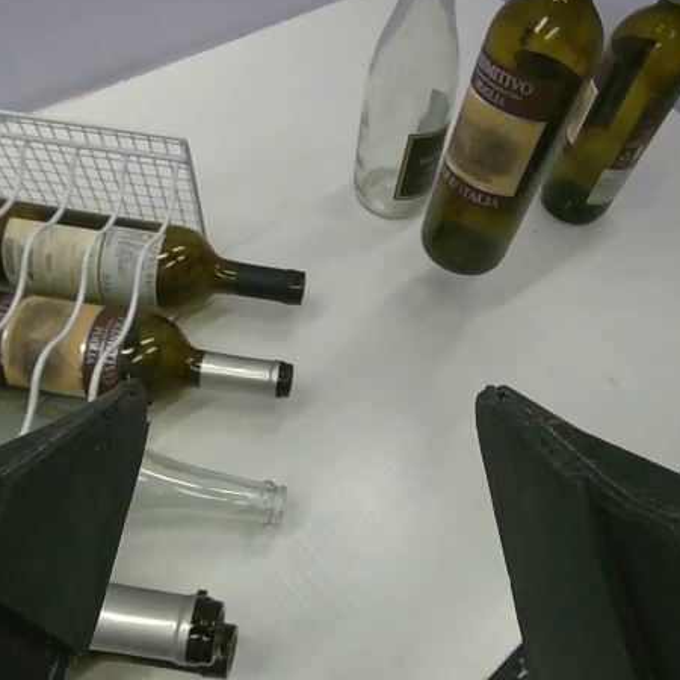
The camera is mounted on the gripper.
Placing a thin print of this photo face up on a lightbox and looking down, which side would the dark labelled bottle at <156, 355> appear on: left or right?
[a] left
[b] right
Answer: a
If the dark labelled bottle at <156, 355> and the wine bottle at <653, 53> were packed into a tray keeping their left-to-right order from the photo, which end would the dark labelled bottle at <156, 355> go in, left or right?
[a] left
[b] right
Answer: a
